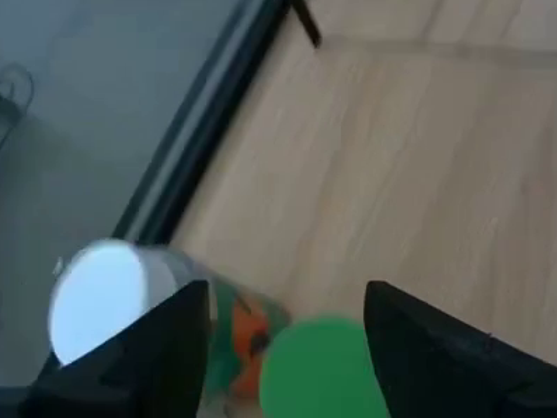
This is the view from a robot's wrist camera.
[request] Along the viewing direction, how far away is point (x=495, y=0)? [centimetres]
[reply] Maybe 32.6 centimetres.
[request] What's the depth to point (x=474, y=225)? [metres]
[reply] It's about 0.229 metres away.
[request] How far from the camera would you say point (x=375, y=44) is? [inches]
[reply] Depth: 12.0 inches.
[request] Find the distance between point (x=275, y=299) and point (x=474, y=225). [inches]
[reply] ~4.4 inches
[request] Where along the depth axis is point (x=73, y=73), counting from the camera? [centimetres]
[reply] Roughly 214.1 centimetres.
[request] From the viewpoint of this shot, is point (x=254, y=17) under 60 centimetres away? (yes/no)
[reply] yes
